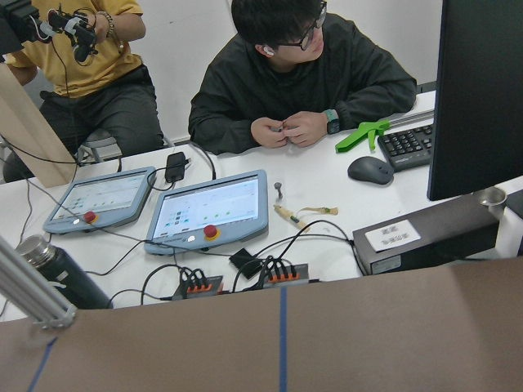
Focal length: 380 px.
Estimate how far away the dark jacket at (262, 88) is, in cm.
114.4
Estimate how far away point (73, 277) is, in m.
0.689
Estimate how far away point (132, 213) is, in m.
0.983
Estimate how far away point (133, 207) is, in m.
1.000
